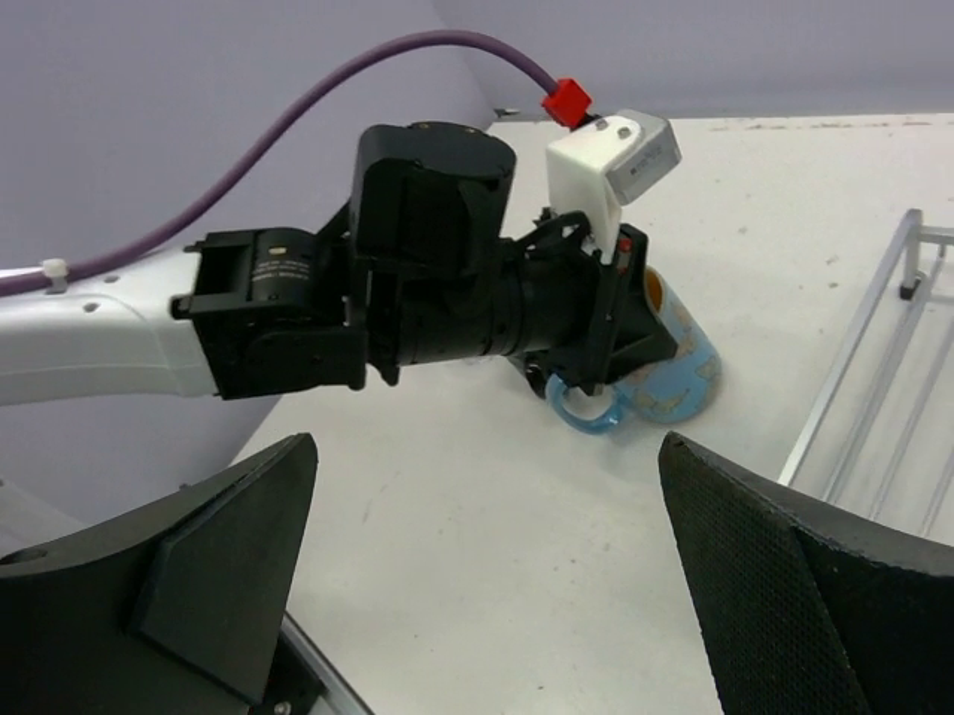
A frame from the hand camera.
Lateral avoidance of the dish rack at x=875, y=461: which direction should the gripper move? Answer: Left.
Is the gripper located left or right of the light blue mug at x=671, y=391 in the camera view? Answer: Left.
